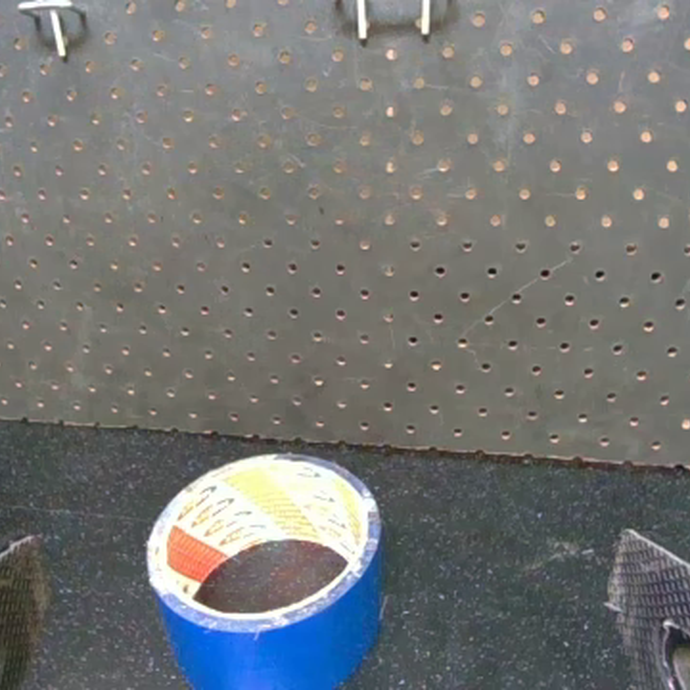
offset from gripper axis to the tape roll (cm)	left: 3, down: 15
the tape roll forward separation from the fingertips along the gripper's pointing direction (cm)	15
